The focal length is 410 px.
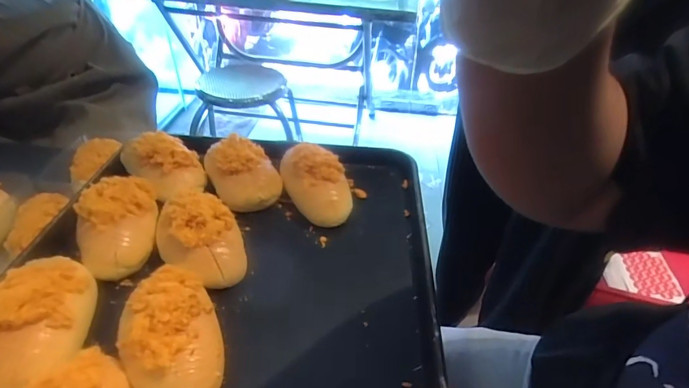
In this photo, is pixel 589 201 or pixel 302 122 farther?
pixel 302 122

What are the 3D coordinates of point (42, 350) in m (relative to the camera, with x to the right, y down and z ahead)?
(-0.233, 0.121, 0.335)

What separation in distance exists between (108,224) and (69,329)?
0.113m

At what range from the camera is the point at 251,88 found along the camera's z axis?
161.8 cm

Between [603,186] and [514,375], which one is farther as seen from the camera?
[514,375]

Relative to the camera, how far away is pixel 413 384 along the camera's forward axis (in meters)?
0.354

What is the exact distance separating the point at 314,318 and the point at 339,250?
91 mm

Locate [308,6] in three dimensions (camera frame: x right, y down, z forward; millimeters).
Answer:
(-134, -717, 1585)

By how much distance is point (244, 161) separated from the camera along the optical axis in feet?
1.677

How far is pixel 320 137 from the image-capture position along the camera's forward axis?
2093 mm

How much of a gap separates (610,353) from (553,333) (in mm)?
88

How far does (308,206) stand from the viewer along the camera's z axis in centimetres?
50.1

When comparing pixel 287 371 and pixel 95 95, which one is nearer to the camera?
pixel 287 371

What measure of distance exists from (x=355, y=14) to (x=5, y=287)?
1.485m

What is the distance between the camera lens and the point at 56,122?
2.723 feet

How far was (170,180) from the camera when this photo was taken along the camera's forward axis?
506mm

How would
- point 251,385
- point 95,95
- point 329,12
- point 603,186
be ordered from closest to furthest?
1. point 603,186
2. point 251,385
3. point 95,95
4. point 329,12

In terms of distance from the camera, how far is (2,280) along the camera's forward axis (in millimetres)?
353

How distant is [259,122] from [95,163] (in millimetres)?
1698

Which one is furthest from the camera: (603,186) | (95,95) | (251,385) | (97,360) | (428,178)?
(428,178)

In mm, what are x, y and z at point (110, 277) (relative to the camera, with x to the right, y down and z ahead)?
(-230, 83, 423)

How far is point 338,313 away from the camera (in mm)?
411

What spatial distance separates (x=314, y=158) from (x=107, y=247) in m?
0.236
